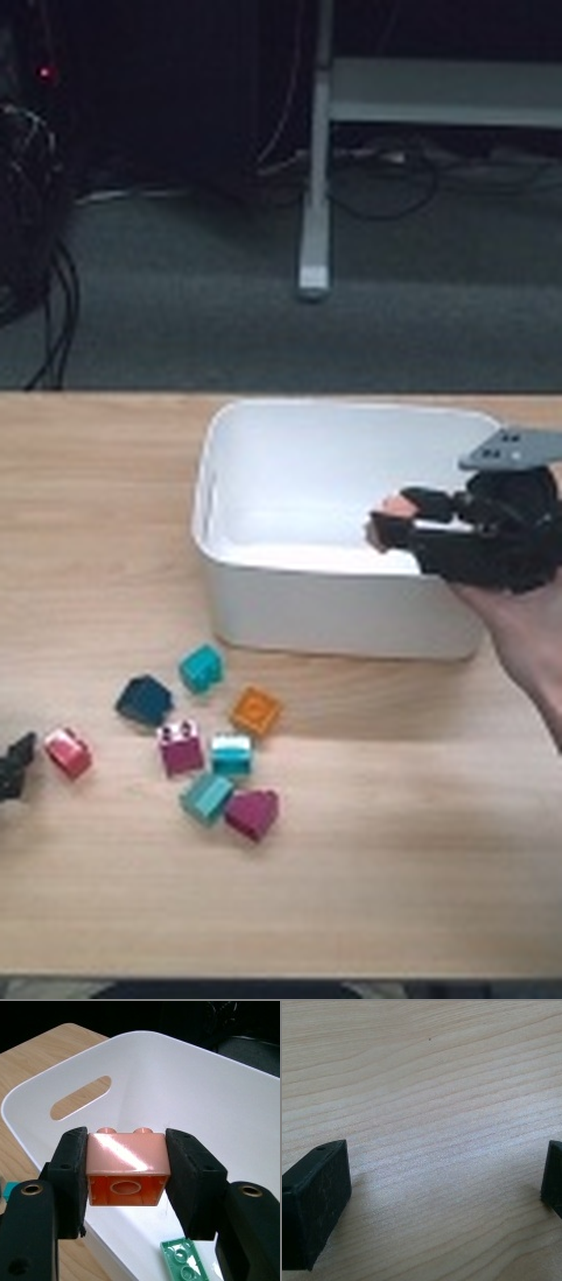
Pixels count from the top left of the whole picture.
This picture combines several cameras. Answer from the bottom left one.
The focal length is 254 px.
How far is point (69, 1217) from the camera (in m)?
0.079
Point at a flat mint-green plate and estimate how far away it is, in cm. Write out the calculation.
Location: (182, 1259)
Opposite edges: (168, 1267), (198, 1256)
Apparent size = √((198 - 168)² + (1267 - 1256)²) = 32 px
Physical size ≈ 3.0 cm
Depth = focal length · physical size / apparent size = 254 · 3.0 / 32 = 23.8 cm
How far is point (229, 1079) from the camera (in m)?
0.227
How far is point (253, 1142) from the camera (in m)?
0.240
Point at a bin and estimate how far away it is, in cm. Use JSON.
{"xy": [233, 1106], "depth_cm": 23.7}
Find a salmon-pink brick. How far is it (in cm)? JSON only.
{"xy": [127, 1168], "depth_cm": 9.6}
